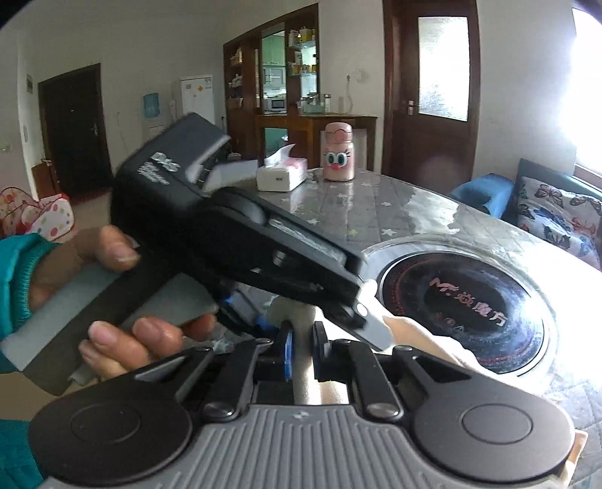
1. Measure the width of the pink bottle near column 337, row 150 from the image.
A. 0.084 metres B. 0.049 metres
A
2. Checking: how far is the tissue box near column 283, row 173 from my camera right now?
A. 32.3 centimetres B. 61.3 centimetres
B
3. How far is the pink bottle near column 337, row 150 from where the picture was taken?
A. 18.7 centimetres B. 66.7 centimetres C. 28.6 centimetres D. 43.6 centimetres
B
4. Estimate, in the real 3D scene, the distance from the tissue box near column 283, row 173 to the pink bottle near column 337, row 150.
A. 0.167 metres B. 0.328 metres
A
